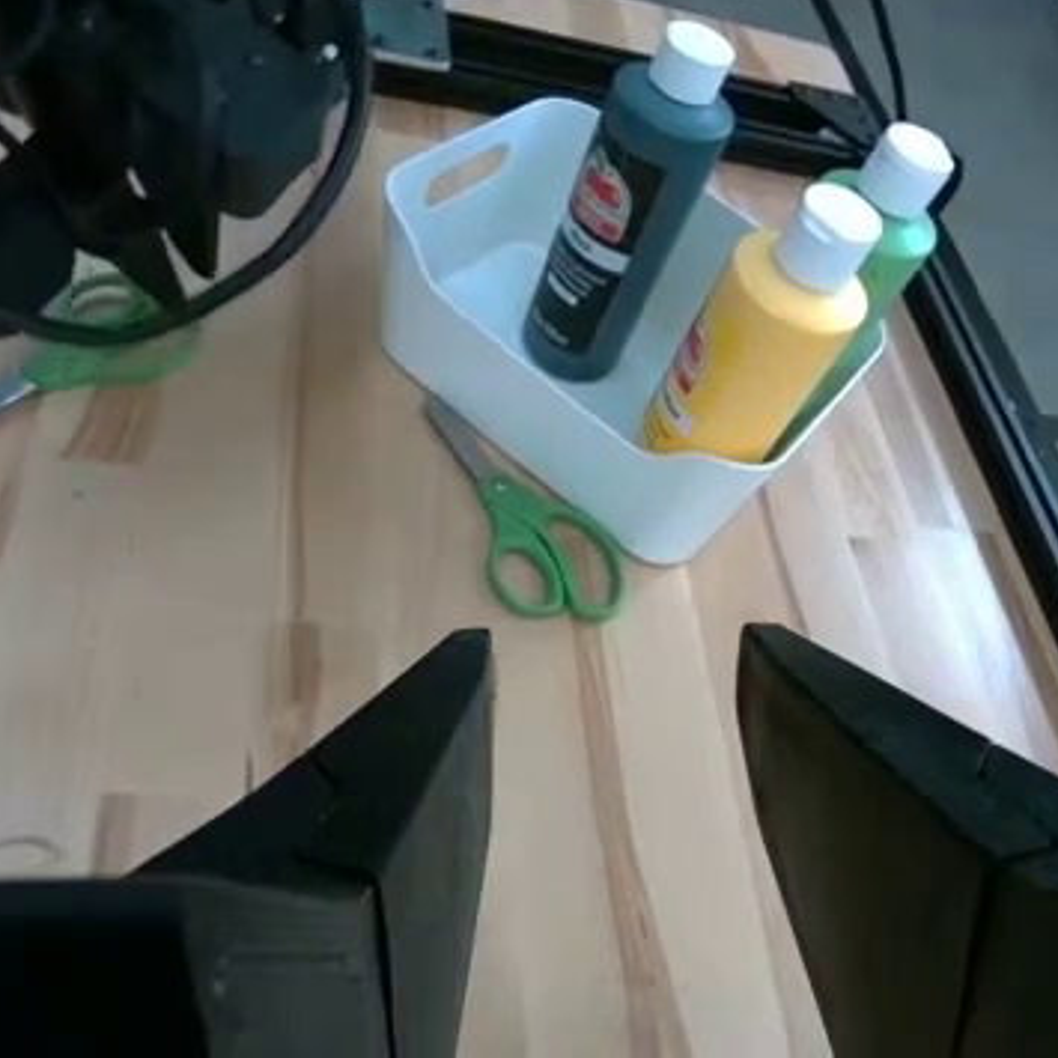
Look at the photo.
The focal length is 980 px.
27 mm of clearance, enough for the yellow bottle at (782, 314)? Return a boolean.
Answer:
false
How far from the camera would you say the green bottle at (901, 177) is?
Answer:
342 mm
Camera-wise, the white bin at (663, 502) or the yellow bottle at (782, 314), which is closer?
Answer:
the yellow bottle
